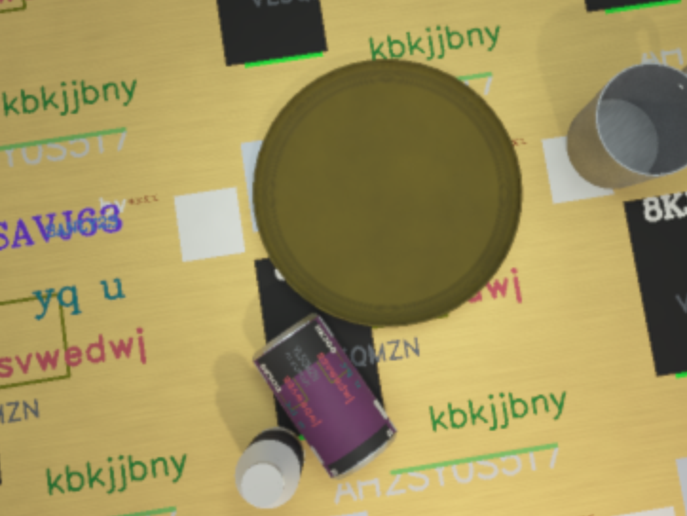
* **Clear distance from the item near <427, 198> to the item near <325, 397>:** 7 mm
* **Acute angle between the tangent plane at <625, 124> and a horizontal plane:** 0 deg
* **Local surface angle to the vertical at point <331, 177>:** 90 deg
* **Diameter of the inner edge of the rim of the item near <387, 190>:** 228 mm
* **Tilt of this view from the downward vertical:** 3 deg
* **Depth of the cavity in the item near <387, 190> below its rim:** 14 mm
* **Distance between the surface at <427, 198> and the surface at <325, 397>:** 196 mm
